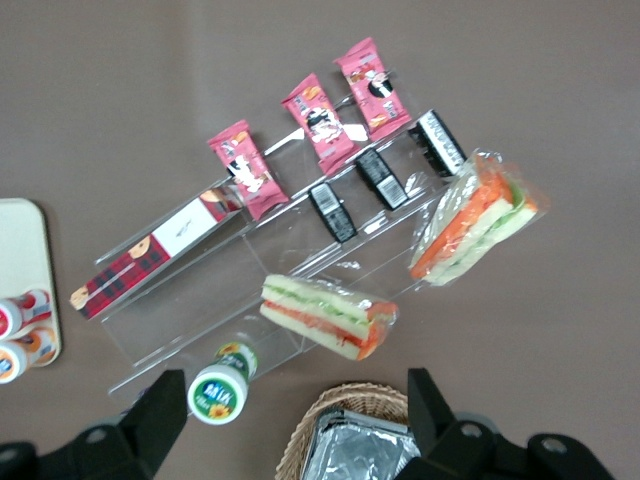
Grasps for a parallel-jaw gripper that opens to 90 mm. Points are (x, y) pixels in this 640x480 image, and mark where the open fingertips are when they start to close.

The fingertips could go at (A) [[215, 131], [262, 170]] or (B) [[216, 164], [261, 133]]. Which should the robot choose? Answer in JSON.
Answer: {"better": "B", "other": "finger_hits_object"}

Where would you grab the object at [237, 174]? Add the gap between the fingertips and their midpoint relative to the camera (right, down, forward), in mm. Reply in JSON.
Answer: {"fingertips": [[224, 170], [264, 145]], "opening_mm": 67, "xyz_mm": [-110, -114, 534]}

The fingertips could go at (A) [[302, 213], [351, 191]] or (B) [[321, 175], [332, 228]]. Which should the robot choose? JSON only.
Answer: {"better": "A", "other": "finger_hits_object"}

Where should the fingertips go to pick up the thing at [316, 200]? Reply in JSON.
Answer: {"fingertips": [[313, 222], [351, 200]]}

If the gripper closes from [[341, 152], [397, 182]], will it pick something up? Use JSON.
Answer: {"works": false, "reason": "finger_hits_object"}

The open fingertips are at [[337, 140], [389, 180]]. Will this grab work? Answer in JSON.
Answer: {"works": false, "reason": "finger_hits_object"}

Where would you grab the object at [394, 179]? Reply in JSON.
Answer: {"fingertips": [[360, 193], [396, 167]]}

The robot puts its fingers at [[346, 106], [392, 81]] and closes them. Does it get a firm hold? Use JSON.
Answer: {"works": true}

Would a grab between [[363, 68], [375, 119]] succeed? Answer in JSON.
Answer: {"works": false, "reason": "too_narrow"}

